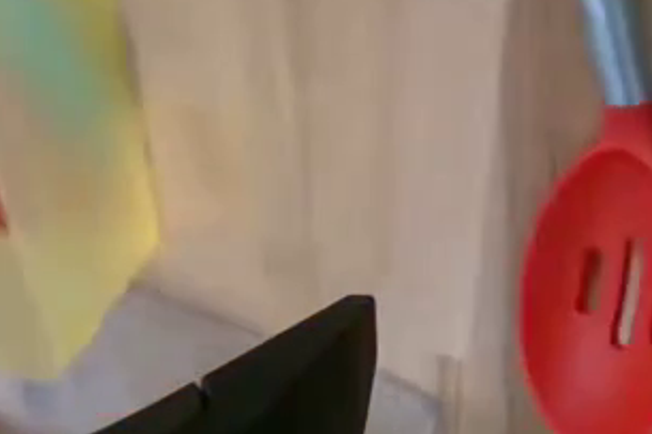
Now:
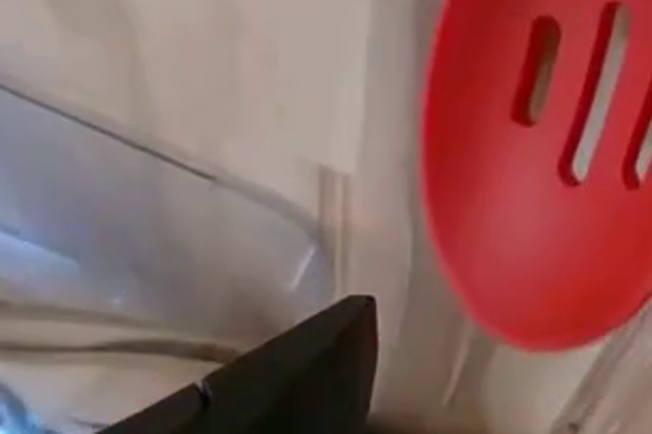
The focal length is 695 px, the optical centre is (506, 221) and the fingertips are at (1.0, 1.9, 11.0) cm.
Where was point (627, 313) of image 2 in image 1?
out of view
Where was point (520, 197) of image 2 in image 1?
[585, 356]
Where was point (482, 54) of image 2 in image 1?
[555, 274]
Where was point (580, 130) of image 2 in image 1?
[620, 315]
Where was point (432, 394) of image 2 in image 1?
out of view
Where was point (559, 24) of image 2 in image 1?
[600, 251]
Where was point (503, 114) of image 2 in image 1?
[570, 306]
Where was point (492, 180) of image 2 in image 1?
[569, 352]
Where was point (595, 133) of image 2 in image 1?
[630, 317]
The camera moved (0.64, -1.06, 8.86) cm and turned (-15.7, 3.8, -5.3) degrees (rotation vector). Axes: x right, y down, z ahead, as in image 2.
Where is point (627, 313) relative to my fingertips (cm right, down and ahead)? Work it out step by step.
Same point in image 1: out of view, so can't triangulate
Depth by eye: about 12.2 cm
Right of the camera = (x - centre x) * depth / focal length = (627 - 506) * 12.2 / 695 = 2.1 cm
Down from the camera = (y - centre y) * depth / focal length = (313 - 221) * 12.2 / 695 = 1.6 cm
Offset = (right, down, depth) - fingertips = (2.1, 1.6, 12.2) - (1.0, 1.9, 11.0) = (1.1, -0.3, 1.2) cm
Between the fingers? maybe
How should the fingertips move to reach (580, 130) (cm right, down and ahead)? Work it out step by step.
Same point in image 1: (620, 315)
Lens distortion: small
Without the rotation = (620, 315) rotated by (15.7, -3.8, 5.3) degrees = (573, 132)
Disparity in x = 573 - 580 = -7 px, too small to triangulate
Depth by eye: about 13.9 cm
Right of the camera = (x - centre x) * depth / focal length = (580 - 506) * 13.9 / 695 = 1.5 cm
Down from the camera = (y - centre y) * depth / focal length = (130 - 221) * 13.9 / 695 = -1.8 cm
Offset = (right, down, depth) - fingertips = (1.5, -1.8, 13.9) - (1.0, 1.9, 11.0) = (0.5, -3.7, 2.9) cm
Between the fingers? no
